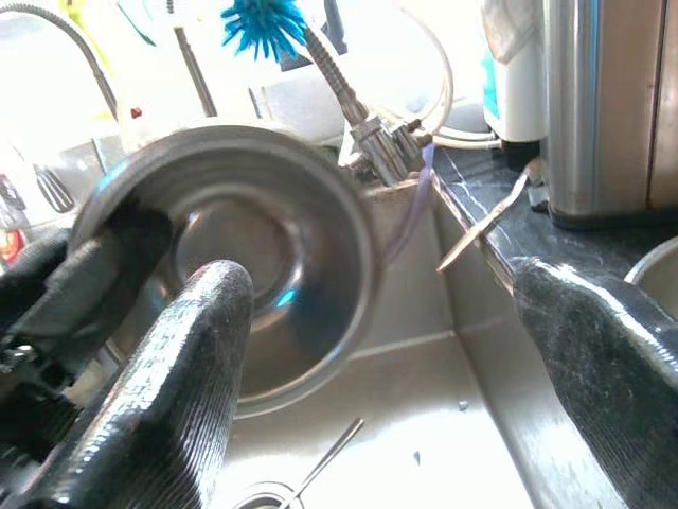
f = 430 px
| estimated depth of the spot at 637,464 (millimeters) | 67 |
| camera-to-spot at 548,309 distance (millimeters) | 89 |
| the spot at 127,395 depth (millimeters) | 57 |
| distance from camera to the spot at 664,58 (millimeters) | 226 |
| depth at the spot at 503,486 (millimeters) | 388 |
